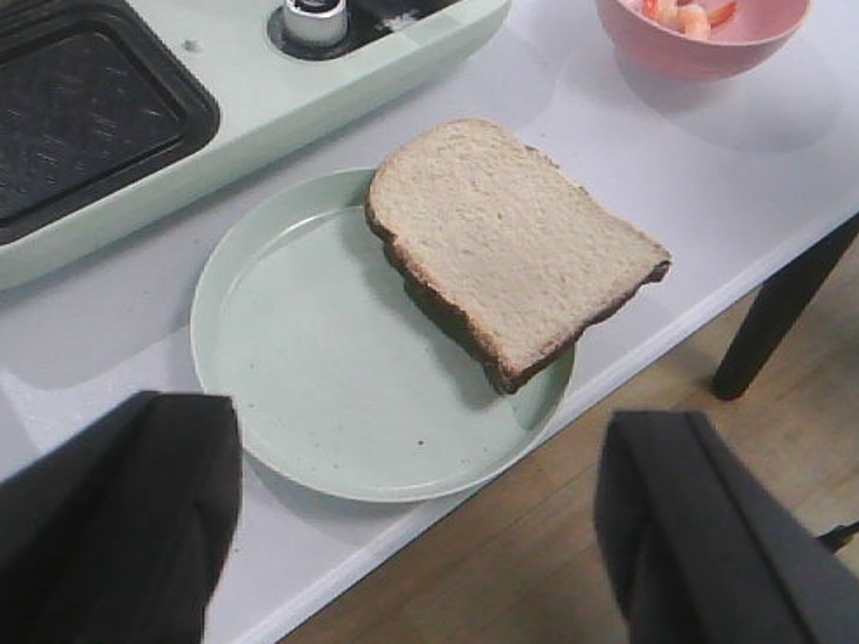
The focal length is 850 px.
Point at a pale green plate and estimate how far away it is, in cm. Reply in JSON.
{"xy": [360, 400], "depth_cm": 40.2}
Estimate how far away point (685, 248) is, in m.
0.48
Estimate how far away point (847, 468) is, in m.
1.28
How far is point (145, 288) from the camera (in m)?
0.43
